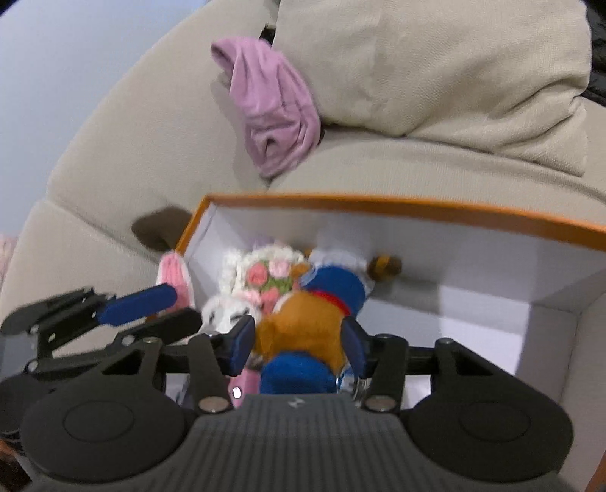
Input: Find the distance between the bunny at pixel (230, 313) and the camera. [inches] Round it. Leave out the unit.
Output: 8
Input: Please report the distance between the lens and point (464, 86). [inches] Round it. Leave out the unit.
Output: 7
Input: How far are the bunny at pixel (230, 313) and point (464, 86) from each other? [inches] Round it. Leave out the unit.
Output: 11
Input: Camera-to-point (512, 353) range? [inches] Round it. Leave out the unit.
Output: 6
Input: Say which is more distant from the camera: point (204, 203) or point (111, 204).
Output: point (111, 204)
